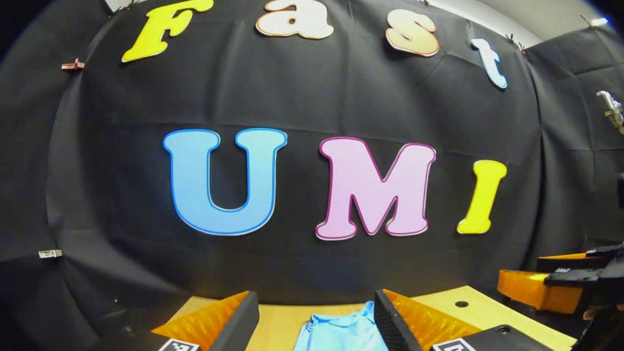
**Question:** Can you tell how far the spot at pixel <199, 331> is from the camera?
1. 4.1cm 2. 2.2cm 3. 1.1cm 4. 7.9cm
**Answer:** 4.

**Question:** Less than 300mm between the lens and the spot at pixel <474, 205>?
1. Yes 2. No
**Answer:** 2.

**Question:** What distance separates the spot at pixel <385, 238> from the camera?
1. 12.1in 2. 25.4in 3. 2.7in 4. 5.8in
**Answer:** 2.

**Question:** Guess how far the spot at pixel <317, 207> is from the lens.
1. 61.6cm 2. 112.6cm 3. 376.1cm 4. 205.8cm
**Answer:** 1.

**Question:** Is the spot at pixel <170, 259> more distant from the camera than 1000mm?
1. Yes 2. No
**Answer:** 2.

